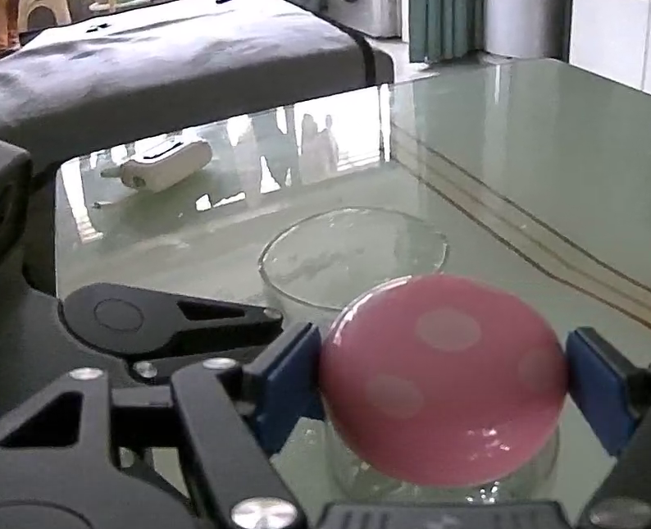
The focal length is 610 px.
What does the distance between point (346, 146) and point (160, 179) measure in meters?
0.17

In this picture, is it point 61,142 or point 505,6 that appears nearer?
point 61,142

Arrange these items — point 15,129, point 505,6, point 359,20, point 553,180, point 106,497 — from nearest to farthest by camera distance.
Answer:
point 106,497 < point 553,180 < point 15,129 < point 505,6 < point 359,20

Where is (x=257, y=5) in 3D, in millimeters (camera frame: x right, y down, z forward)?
(-191, -638, 1429)

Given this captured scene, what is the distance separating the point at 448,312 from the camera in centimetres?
13.1

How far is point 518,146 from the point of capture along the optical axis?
0.52m

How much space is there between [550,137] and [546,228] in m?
0.16

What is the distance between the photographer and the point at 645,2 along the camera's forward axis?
64.41 inches

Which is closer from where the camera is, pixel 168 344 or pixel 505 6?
pixel 168 344

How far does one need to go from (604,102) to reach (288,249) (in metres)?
0.47

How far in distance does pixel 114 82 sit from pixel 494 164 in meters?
0.76

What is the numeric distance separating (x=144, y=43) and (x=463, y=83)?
2.655 feet

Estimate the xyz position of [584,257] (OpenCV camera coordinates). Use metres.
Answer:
(0.165, -0.002, 0.367)

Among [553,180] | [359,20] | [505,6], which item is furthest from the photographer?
[359,20]

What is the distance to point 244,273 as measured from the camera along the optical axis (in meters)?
0.40

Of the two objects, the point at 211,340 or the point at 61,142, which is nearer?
the point at 211,340

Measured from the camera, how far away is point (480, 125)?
1.857 feet

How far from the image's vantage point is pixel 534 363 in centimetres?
12.1

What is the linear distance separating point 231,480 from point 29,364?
0.11 metres

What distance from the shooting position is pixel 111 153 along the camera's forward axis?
613 mm

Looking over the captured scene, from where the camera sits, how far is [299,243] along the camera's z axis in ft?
0.93

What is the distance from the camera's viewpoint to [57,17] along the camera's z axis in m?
2.56

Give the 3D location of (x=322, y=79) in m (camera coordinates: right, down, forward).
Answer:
(-0.012, -0.347, 1.117)
